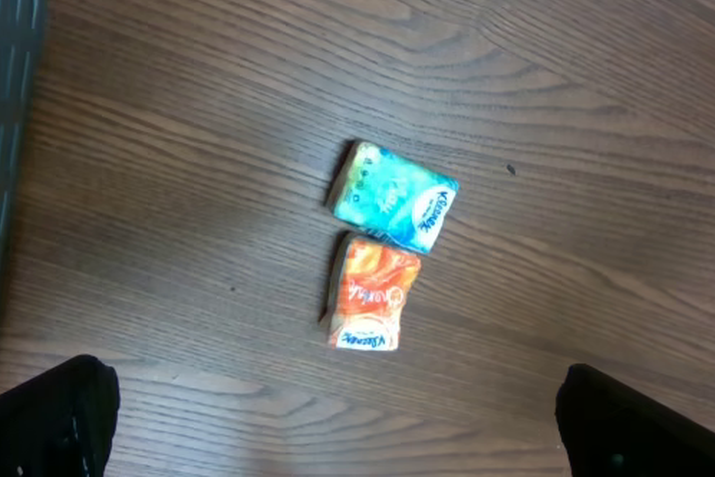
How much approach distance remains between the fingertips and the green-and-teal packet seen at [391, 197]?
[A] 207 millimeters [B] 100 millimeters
[A] 207 millimeters
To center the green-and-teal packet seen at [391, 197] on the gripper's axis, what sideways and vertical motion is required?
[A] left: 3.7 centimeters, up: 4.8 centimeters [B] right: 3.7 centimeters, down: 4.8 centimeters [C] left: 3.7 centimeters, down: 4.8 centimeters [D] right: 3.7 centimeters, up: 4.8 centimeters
[B] right: 3.7 centimeters, down: 4.8 centimeters
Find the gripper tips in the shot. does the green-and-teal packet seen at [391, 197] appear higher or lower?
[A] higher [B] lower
[A] higher
